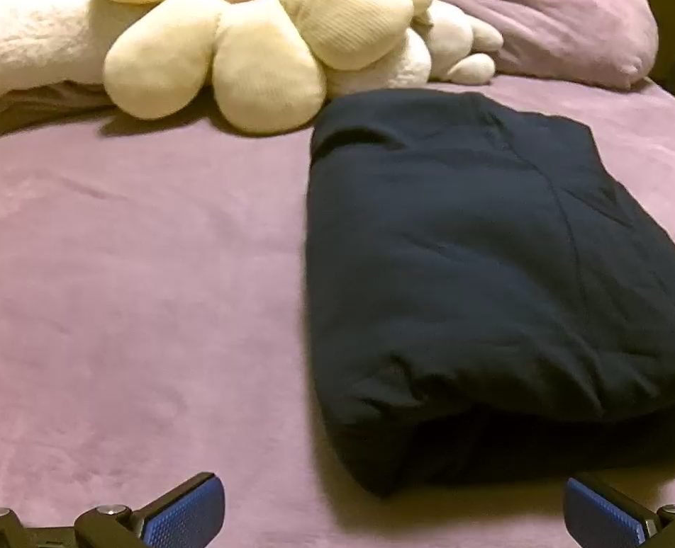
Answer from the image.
<question>Distance of pixel column 648, row 394 relative to pixel column 536, row 99, in inches? Round it.</question>
<answer>27 in</answer>
<question>Distance of pixel column 653, row 96 relative to pixel column 174, row 86, in inches? Round it.</question>
<answer>34 in</answer>
<question>Distance of pixel column 90, row 37 relative to pixel column 646, row 286, in inches? Round it.</question>
<answer>32 in</answer>
<question>Can you tell me which is farther away, pixel column 646, row 286 or pixel column 90, row 37?</question>
<answer>pixel column 90, row 37</answer>
<question>How far back from the lens is pixel column 653, row 96, in inches? Round it.</question>
<answer>35 in</answer>
<question>what depth is pixel column 174, row 86 at
In inches, please. Round it.</question>
<answer>26 in</answer>
<question>Depth to pixel column 648, row 394, please. In inches, please. Round it.</question>
<answer>8 in</answer>
